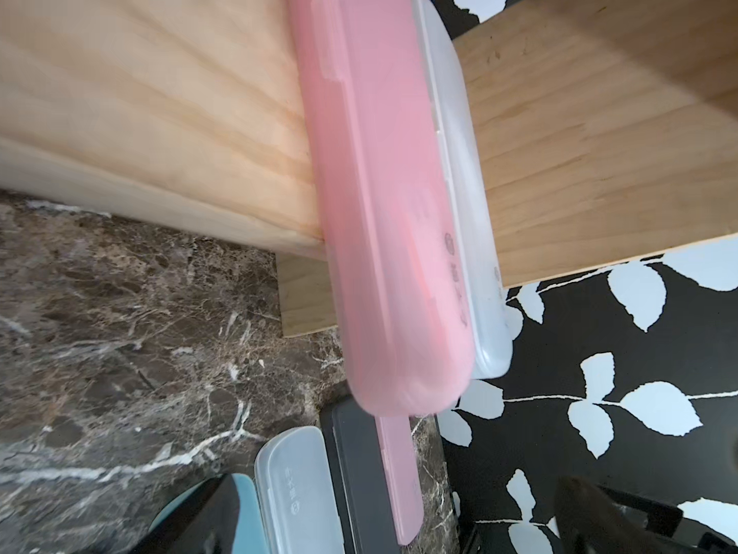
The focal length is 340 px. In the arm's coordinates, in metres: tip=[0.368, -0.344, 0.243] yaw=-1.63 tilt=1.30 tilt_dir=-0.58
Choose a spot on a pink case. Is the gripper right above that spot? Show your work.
Pink case: at (388, 226)
Going straight down, the gripper lands at: (50, 502)
Error right in the image ≈ -0.029 m, after correcting for the viewing angle (in raw pixels, the point is right of the landing spot)
Error up in the image ≈ 0.062 m
Image right, in the arm's axes = (cos(yaw), sin(yaw)) = (cos(-1.63), sin(-1.63)) = (-0.059, -0.998)
Image up, in the arm's axes = (-sin(yaw), cos(yaw)) = (0.998, -0.059)
Move = error right × image right + error up × image up = -0.029 × (-0.059, -0.998) + 0.062 × (0.998, -0.059) = (0.064, 0.025) m
New position = tip + move = (0.368, -0.344) + (0.064, 0.025) = (0.432, -0.319) m
Length of the move = √(0.064² + 0.025²) = 0.069 m
Lined up (within 0.02 m)? 0.069 ≥ 0.02, so no
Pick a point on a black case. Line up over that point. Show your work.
Black case: at (347, 422)
Going straight down, the gripper lands at: (50, 502)
Error right in the image ≈ 0.224 m
Error up in the image ≈ 0.076 m
Image right, in the arm's axes = (cos(yaw), sin(yaw)) = (cos(-1.63), sin(-1.63)) = (-0.059, -0.998)
Image up, in the arm's axes = (-sin(yaw), cos(yaw)) = (0.998, -0.059)
Move = error right × image right + error up × image up = 0.224 × (-0.059, -0.998) + 0.076 × (0.998, -0.059) = (0.063, -0.228) m
New position = tip + move = (0.368, -0.344) + (0.063, -0.228) = (0.431, -0.572) m
Length of the move = √(0.063² + (-0.228)²) = 0.237 m
Lined up before moving (within 0.02 m)? 0.237 ≥ 0.02, so no
